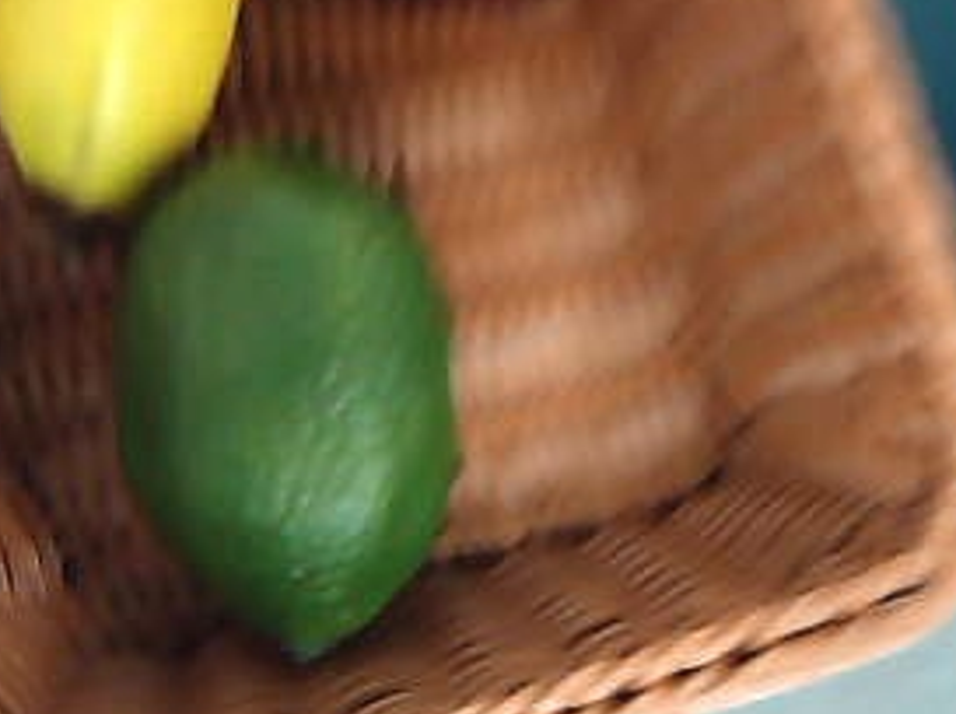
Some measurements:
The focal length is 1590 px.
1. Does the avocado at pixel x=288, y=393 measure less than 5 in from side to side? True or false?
True.
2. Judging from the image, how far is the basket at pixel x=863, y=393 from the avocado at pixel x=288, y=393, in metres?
Around 0.100 m.
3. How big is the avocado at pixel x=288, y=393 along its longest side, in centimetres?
Around 8.5 cm.
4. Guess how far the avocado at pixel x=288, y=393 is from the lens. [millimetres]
Around 249 mm.
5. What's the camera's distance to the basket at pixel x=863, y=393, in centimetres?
Around 28.1 cm.
